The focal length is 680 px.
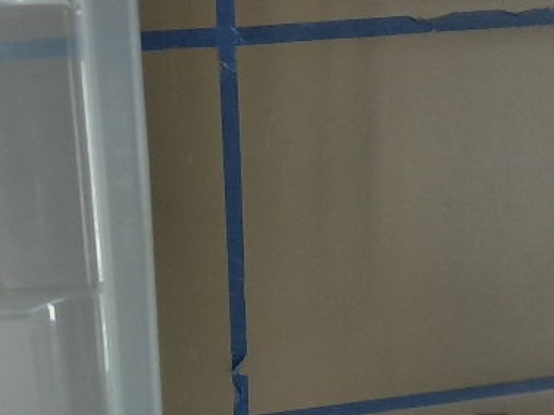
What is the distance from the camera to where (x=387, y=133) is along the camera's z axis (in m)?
0.400

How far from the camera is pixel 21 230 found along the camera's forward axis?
0.369 m

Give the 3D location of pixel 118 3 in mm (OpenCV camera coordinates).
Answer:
(-82, -105, 345)

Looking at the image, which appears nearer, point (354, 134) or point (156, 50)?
point (156, 50)

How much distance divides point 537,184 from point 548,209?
19 millimetres

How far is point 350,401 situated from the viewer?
448mm

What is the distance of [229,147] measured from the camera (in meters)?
0.382

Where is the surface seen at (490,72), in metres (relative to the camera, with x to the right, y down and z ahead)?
(0.121, -0.077, 0.403)

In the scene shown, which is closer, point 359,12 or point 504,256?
point 359,12

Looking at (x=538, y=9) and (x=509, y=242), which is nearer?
(x=538, y=9)

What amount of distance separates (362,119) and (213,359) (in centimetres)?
16.9

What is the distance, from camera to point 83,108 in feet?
1.171

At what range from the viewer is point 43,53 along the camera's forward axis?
34.4 centimetres

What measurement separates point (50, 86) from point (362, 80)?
0.171 m

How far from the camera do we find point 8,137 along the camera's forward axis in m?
0.353

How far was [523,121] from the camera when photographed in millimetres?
416

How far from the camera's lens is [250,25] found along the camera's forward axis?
14.35 inches

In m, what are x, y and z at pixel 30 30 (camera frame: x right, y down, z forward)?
(-0.127, -0.091, 0.340)

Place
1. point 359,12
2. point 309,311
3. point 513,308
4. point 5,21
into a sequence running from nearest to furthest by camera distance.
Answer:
point 5,21, point 359,12, point 309,311, point 513,308

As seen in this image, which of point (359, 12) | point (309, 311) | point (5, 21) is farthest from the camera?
point (309, 311)

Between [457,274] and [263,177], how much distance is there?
0.460ft

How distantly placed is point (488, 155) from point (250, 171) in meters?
0.143

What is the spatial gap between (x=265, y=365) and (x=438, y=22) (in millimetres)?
226
